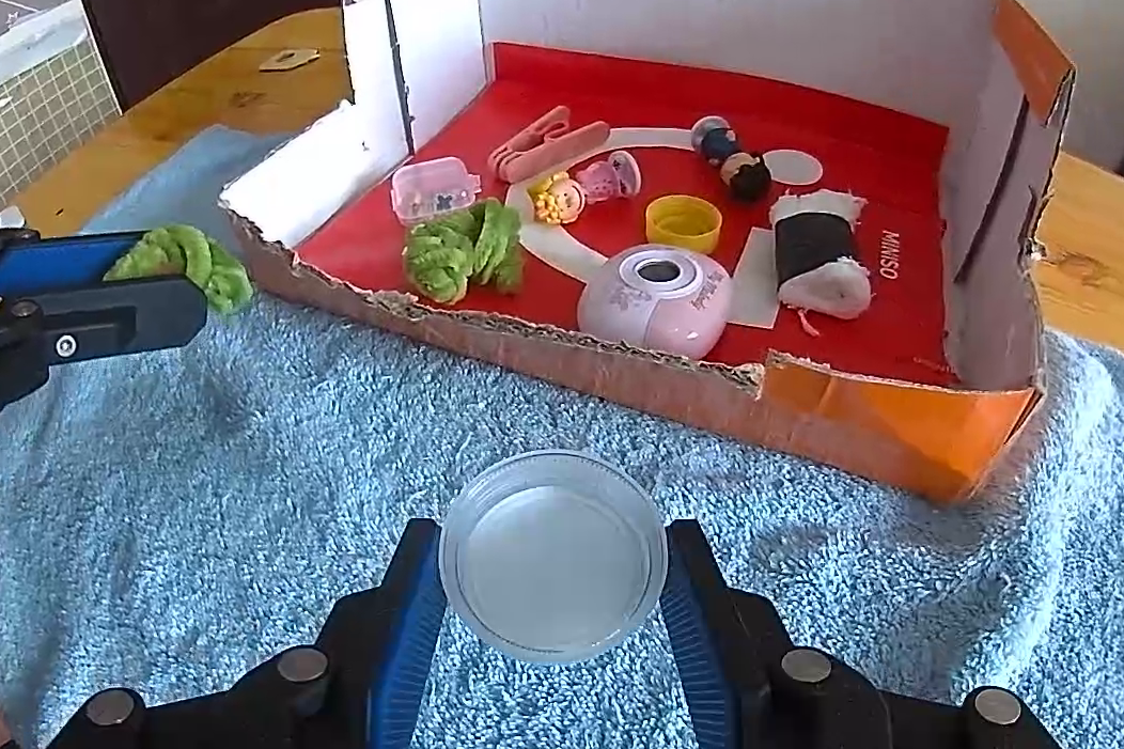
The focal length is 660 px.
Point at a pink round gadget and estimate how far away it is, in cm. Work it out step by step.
Pixel: (662, 299)
Edges: (590, 282), (727, 313)
Apparent size = sqrt((727 - 590)**2 + (313 - 282)**2) = 140 px
Actual size ~ 4.4 cm
Depth = focal length * actual size / apparent size = 660 * 4.4 / 140 = 20.7 cm
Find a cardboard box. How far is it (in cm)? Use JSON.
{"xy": [461, 4], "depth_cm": 30.9}
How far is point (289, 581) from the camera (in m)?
0.173
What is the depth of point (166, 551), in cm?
18.0
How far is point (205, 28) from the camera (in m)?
1.021
